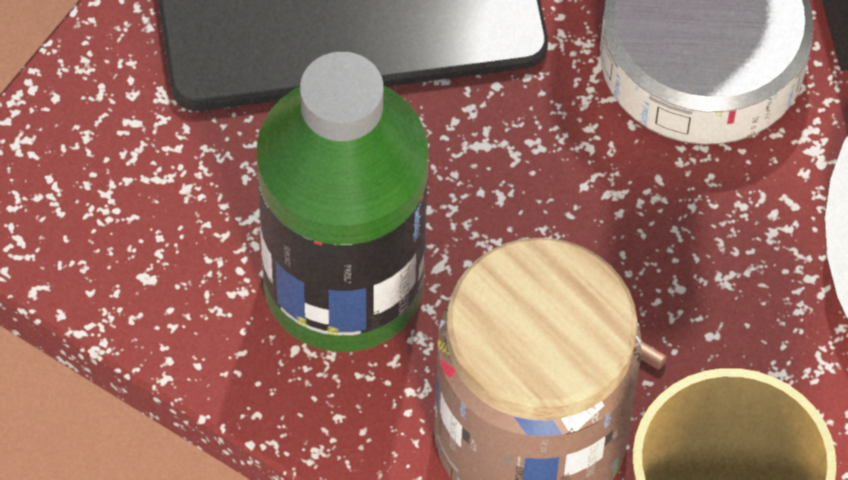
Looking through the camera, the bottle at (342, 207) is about one hundred twenty-eight centimetres away.
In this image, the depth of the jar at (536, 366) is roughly one hundred twenty-seven centimetres.
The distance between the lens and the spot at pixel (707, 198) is one hundred forty-one centimetres.
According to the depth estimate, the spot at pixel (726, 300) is one hundred thirty-nine centimetres from the camera.
